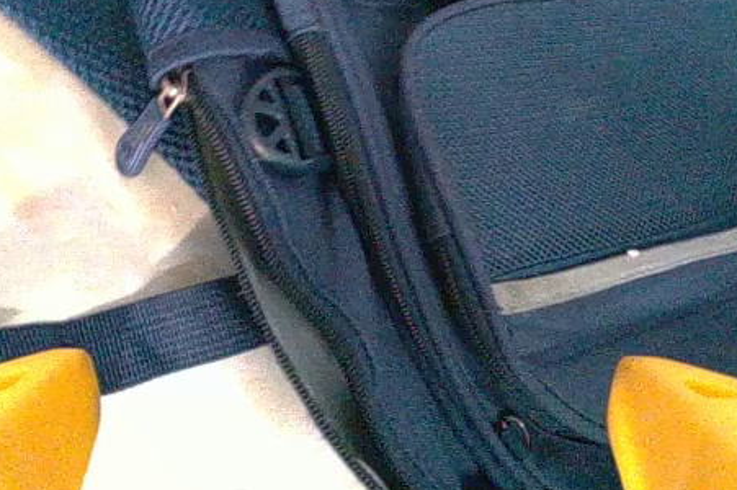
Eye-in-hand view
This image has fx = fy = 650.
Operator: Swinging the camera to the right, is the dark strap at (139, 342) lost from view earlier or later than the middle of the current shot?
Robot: earlier
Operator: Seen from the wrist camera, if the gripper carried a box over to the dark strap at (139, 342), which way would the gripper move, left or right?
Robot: left
